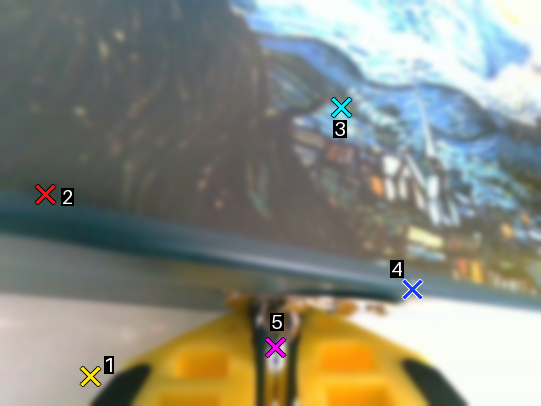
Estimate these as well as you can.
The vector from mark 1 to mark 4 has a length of 8.4 cm.
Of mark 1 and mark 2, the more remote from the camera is mark 1.
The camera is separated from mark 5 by 7.1 cm.
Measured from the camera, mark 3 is 6.7 cm away.
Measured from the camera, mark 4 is 6.2 cm away.
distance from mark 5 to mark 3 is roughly 5.2 cm
